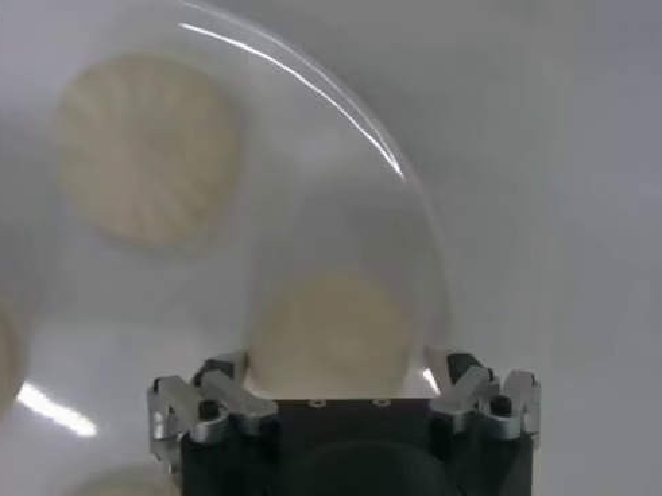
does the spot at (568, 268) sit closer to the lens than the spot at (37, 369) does No
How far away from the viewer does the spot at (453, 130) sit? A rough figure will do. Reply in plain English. Approximately 257 millimeters.
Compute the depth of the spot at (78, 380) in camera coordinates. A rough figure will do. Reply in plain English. Roughly 232 millimeters.
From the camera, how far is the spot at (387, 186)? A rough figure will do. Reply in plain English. It's roughly 256 millimeters from the lens.
